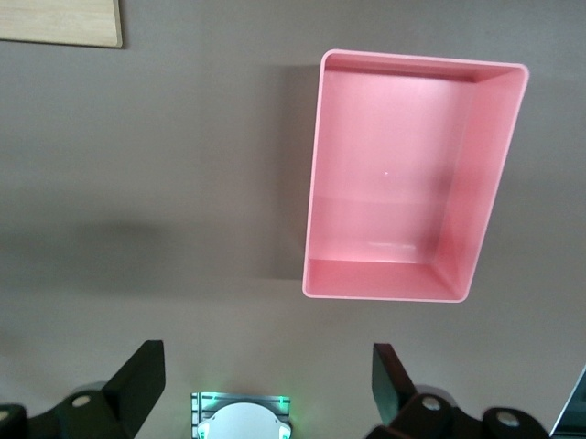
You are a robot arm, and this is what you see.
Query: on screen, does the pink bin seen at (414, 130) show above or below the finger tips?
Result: above
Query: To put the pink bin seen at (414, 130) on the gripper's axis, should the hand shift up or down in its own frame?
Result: up
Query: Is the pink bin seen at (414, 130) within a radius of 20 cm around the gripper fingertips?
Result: no
